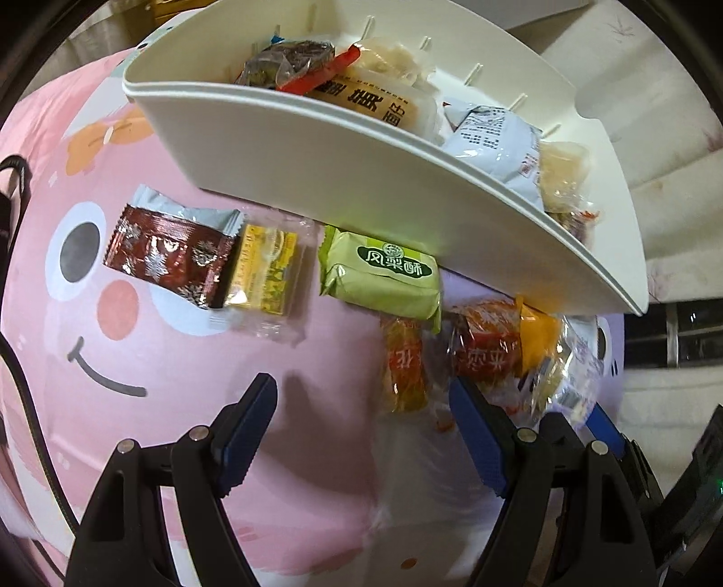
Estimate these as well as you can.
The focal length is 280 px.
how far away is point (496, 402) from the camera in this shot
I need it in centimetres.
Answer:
Depth: 16.4 cm.
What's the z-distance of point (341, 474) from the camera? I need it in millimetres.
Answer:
133 mm from the camera.
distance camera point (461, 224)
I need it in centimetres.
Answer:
That's 10.6 cm.
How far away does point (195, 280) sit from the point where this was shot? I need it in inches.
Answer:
That's 4.6 in.
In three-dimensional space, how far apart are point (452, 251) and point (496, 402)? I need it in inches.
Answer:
4.2 in
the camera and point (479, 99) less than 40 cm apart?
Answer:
Yes.
